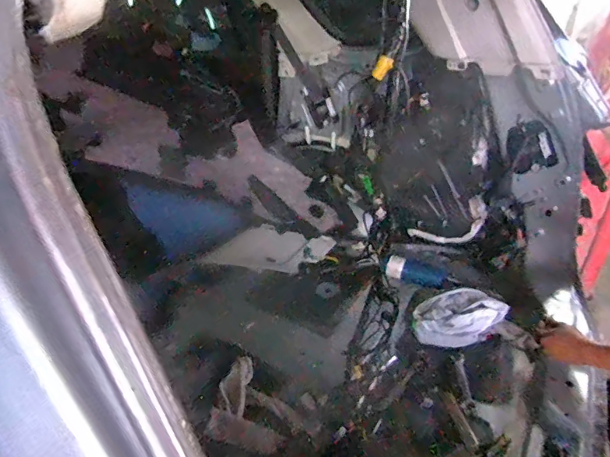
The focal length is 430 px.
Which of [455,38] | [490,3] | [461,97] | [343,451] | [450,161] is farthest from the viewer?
[450,161]

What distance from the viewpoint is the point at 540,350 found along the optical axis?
3.294 feet

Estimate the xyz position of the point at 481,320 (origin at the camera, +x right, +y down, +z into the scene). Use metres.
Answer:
(0.446, 0.232, 1.079)

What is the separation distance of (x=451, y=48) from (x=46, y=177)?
1.090 metres

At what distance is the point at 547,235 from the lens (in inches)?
46.23

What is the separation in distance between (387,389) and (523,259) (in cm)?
57.6

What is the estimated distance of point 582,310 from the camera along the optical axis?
3.610 ft

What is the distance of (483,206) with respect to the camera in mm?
1256

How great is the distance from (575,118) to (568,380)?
0.608 meters

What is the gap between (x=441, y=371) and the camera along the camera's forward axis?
3.397 ft

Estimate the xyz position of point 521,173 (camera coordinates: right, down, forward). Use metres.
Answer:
(0.584, -0.147, 1.149)

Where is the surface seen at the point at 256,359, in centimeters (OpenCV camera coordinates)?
(-11.7, 31.9, 103.4)

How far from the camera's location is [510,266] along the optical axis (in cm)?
123.5

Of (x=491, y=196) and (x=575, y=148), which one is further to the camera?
(x=491, y=196)

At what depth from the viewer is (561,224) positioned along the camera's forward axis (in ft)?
3.789

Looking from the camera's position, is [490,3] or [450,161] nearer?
[490,3]

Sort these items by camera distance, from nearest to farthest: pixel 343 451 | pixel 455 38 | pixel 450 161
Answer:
pixel 343 451 → pixel 455 38 → pixel 450 161

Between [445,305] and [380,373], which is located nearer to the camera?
[380,373]

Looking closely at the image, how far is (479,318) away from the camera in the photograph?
1081 mm

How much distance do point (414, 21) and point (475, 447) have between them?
987 mm

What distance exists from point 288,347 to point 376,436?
0.986 feet

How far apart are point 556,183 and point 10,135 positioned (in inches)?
48.23

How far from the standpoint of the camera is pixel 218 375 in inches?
38.72
